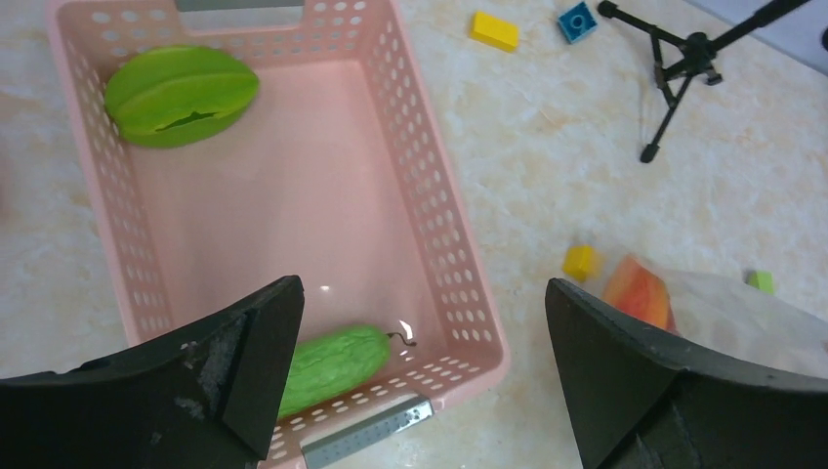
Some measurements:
From the wrist camera's view, which side of the green cucumber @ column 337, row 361 faces toward the gripper: left or right?

Right.

Which side of the gripper, from the camera's view, would an incorrect description put the green cucumber on, left or right?

Right.

